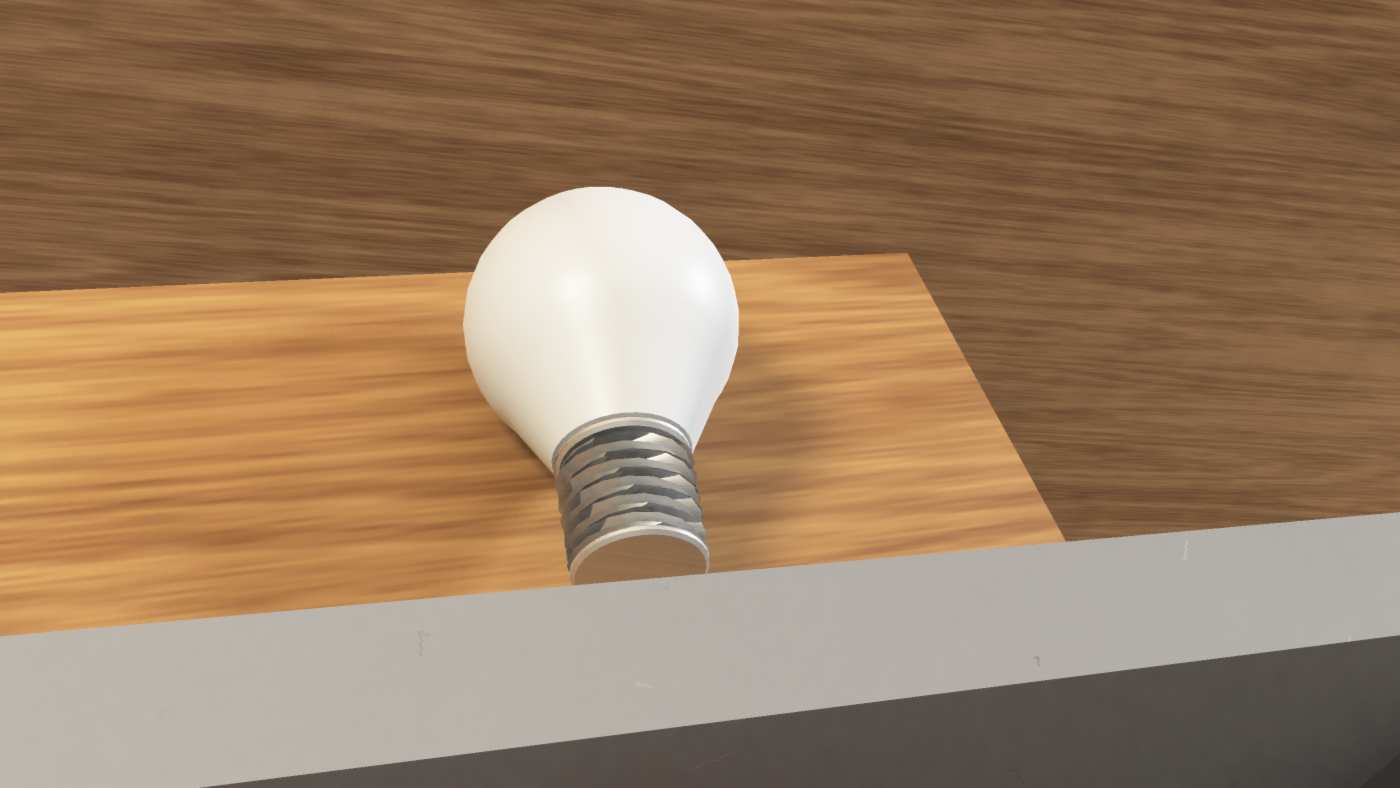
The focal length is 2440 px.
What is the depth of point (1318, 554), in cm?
24.2
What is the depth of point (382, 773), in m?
0.183
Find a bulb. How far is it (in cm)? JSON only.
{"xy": [608, 369], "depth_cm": 28.7}
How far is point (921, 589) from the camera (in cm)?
21.6
